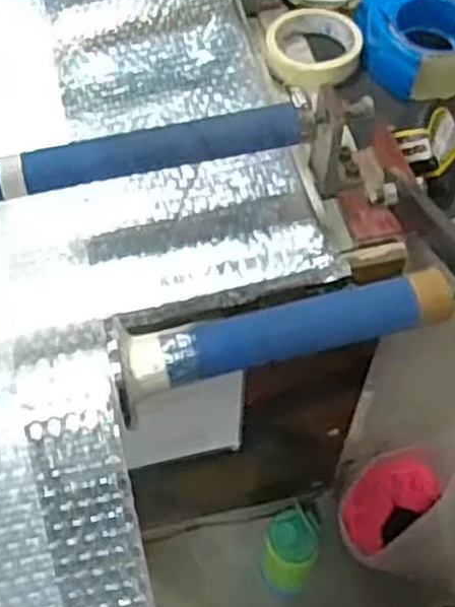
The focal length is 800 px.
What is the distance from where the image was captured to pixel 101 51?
0.81 m

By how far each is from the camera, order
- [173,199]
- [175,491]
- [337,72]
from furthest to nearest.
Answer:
[175,491] → [337,72] → [173,199]

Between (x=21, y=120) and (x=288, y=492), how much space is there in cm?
70.2

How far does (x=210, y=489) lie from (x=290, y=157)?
625mm

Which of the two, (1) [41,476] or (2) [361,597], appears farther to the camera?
(2) [361,597]

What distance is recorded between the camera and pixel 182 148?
2.141ft

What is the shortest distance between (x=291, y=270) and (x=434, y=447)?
602 mm

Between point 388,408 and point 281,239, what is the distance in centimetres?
42.3

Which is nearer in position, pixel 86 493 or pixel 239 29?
pixel 86 493

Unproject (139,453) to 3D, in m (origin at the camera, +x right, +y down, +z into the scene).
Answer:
(-0.094, 0.159, 0.857)

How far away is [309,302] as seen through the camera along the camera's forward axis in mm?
561

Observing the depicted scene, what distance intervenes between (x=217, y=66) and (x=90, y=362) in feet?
1.30

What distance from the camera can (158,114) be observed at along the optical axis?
0.76 m

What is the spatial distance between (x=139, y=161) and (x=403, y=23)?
1.049ft

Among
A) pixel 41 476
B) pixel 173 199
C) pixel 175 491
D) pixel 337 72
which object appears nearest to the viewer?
pixel 41 476

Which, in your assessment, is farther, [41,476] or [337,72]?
[337,72]

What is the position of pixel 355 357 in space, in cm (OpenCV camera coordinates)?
(13.5, 5.7, 86.4)

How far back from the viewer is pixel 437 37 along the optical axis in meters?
0.80

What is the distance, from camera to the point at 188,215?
703mm

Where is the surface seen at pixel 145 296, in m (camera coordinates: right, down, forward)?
(-0.069, -0.006, 0.668)

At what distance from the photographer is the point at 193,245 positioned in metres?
0.69

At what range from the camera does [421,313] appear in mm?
552

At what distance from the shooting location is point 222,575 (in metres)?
1.25
